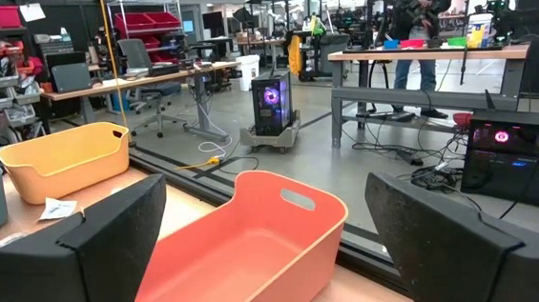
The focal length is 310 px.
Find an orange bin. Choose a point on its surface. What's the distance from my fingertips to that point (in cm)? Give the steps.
Where the fingertips would meet: at (265, 184), depth ≈ 10.9 cm
Orange bin: at (254, 253), depth ≈ 34.8 cm
Ahead = object depth - fingertip depth = 34.8 - 10.9 = 23.9 cm
Right of the fingertips ≈ 1.1 cm
Down from the fingertips ≈ 11.9 cm
Straight-line distance = √(ahead² + right² + down²) = √(23.9² + 1.1² + 11.9²) = 26.7 cm
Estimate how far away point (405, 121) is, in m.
2.299
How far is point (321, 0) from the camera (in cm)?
480.5
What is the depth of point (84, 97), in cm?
229.5
